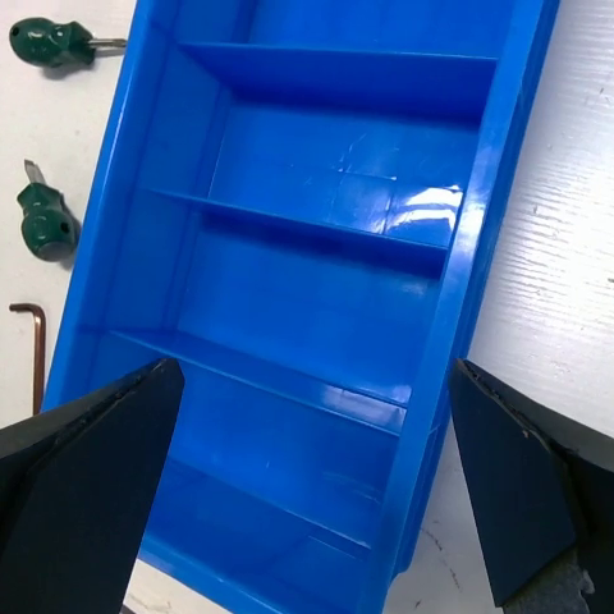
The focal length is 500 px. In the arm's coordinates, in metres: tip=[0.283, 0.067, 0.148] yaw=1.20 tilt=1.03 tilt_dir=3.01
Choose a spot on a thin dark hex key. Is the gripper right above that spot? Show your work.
Thin dark hex key: at (21, 307)
Spot straight below the gripper: (415, 367)
Gap right in the image ≈ -0.315 m
Gap up in the image ≈ 0.044 m
Image right, in the arm's axes = (cos(yaw), sin(yaw)) = (cos(1.20), sin(1.20)) = (0.362, 0.932)
Image up, in the arm's axes = (-sin(yaw), cos(yaw)) = (-0.932, 0.362)
Move = gap right × image right + gap up × image up = -0.315 × (0.362, 0.932) + 0.044 × (-0.932, 0.362) = (-0.155, -0.278) m
New position = tip + move = (0.283, 0.067) + (-0.155, -0.278) = (0.128, -0.211) m
Length of the move = √((-0.155)² + (-0.278)²) = 0.318 m
Lined up (within 0.02 m)? 0.318 ≥ 0.02, so no
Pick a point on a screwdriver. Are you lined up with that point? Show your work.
Screwdriver: at (44, 44)
Spot straight below the gripper: (415, 367)
Gap right in the image ≈ -0.269 m
Gap up in the image ≈ 0.236 m
Image right, in the arm's axes = (cos(yaw), sin(yaw)) = (cos(1.20), sin(1.20)) = (0.362, 0.932)
Image up, in the arm's axes = (-sin(yaw), cos(yaw)) = (-0.932, 0.362)
Move = gap right × image right + gap up × image up = -0.269 × (0.362, 0.932) + 0.236 × (-0.932, 0.362) = (-0.317, -0.165) m
New position = tip + move = (0.283, 0.067) + (-0.317, -0.165) = (-0.034, -0.098) m
Length of the move = √((-0.317)² + (-0.165)²) = 0.357 m
Lined up (within 0.02 m)? 0.357 ≥ 0.02, so no
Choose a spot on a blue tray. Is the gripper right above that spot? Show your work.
Blue tray: at (302, 184)
Spot straight below the gripper: (415, 367)
Gap right in the image ≈ -0.067 m
Gap up in the image ≈ 0.109 m
Image right, in the arm's axes = (cos(yaw), sin(yaw)) = (cos(1.20), sin(1.20)) = (0.362, 0.932)
Image up, in the arm's axes = (-sin(yaw), cos(yaw)) = (-0.932, 0.362)
Move = gap right × image right + gap up × image up = -0.067 × (0.362, 0.932) + 0.109 × (-0.932, 0.362) = (-0.126, -0.023) m
New position = tip + move = (0.283, 0.067) + (-0.126, -0.023) = (0.157, 0.044) m
Length of the move = √((-0.126)² + (-0.023)²) = 0.128 m
Lined up (within 0.02 m)? 0.128 ≥ 0.02, so no
